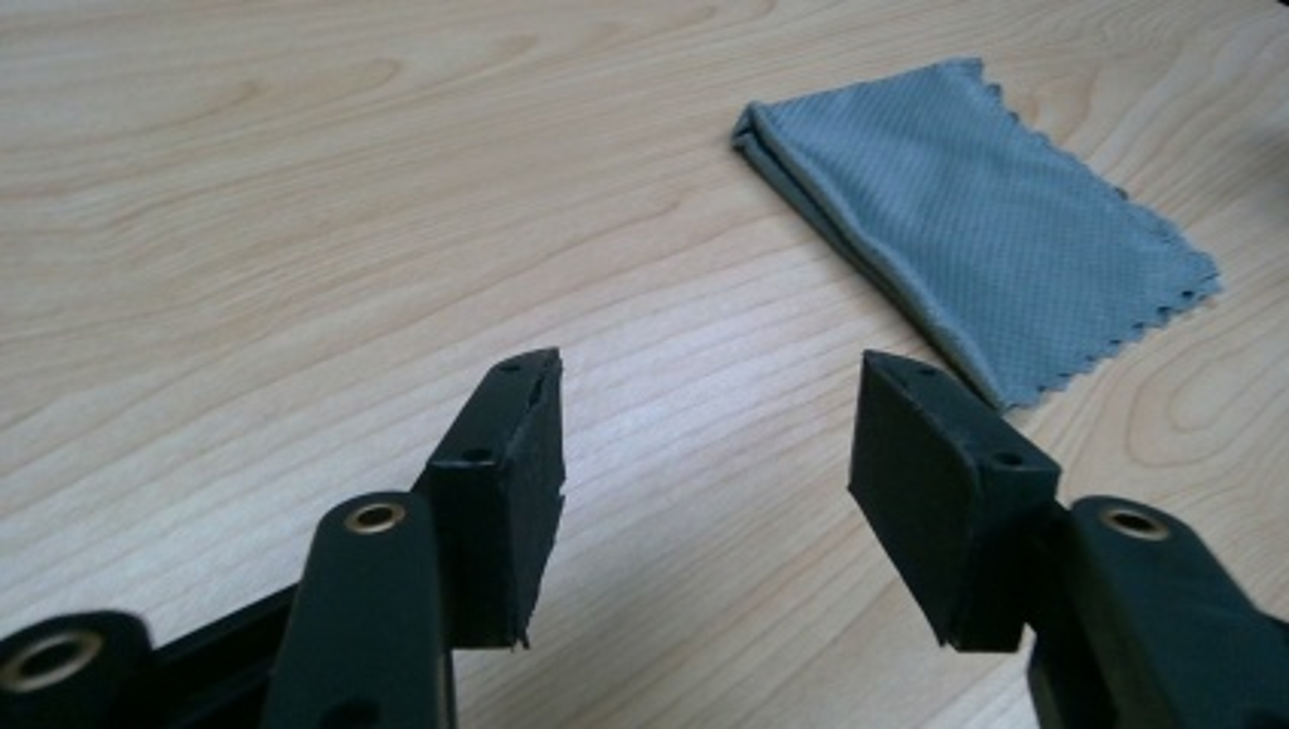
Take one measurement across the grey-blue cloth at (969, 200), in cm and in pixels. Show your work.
True size: about 12.3 cm
Endpoints: (852, 86), (1117, 346)
Size in the image = sqrt((1117 - 852)^2 + (346 - 86)^2) = 371 px
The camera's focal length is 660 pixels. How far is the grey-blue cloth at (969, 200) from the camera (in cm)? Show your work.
Depth = focal length * true size / size in the image = 660 * 12.3 / 371 = 21.9 cm
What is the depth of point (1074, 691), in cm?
6.2
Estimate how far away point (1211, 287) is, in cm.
21.5
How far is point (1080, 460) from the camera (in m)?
0.168
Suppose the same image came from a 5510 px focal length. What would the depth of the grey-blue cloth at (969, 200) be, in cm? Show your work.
Depth = focal length * true size / size in the image = 5510 * 12.3 / 371 = 182.7 cm
